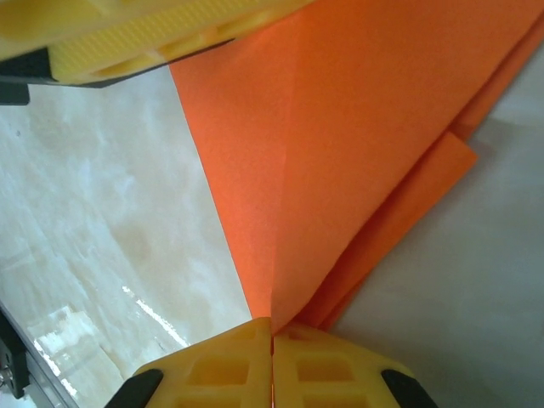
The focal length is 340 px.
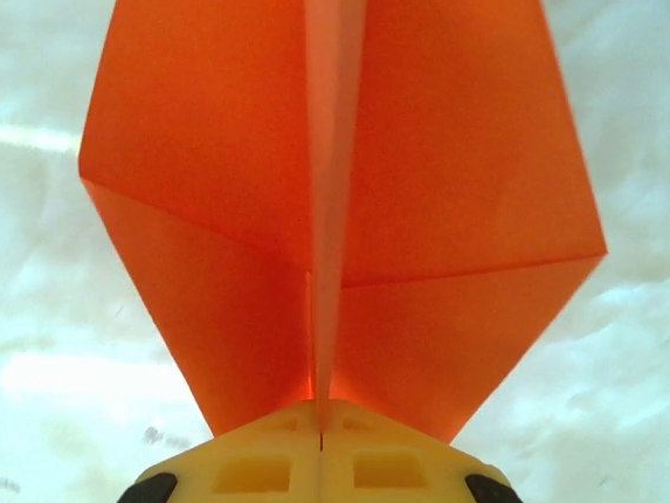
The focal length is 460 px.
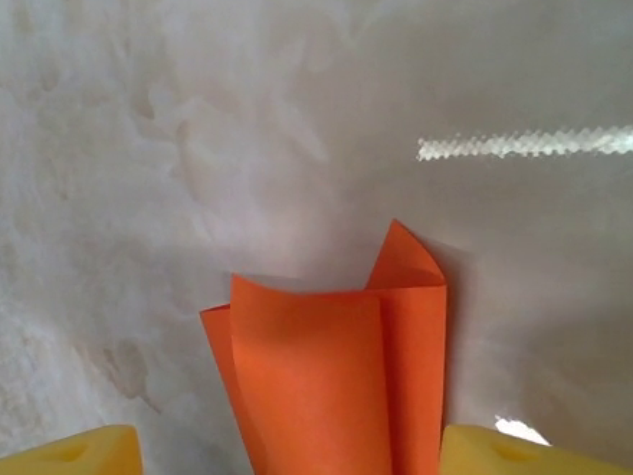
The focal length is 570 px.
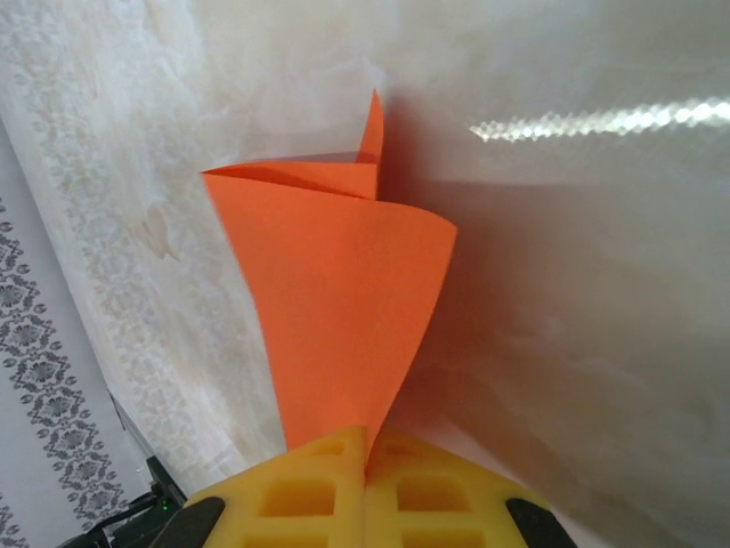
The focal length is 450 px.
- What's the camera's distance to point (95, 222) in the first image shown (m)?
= 0.146
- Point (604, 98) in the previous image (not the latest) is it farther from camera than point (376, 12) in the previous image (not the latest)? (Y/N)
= N
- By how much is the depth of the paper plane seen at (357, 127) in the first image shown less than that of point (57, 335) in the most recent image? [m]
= 0.560
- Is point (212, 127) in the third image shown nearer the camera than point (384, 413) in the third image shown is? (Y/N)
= N
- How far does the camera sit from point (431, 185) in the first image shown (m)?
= 0.062
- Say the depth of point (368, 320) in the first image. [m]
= 0.077
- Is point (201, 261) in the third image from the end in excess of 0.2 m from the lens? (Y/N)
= N
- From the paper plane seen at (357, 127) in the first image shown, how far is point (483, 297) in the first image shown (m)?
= 0.040
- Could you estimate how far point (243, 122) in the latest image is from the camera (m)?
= 0.124
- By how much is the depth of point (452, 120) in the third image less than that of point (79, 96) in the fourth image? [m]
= 0.146
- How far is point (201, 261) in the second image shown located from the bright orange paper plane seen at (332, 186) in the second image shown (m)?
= 0.039
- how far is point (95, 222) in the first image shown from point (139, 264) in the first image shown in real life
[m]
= 0.033
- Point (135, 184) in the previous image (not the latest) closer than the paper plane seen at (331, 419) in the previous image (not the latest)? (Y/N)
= N
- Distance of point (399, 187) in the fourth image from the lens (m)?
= 0.088
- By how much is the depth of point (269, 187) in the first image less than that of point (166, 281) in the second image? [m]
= 0.033
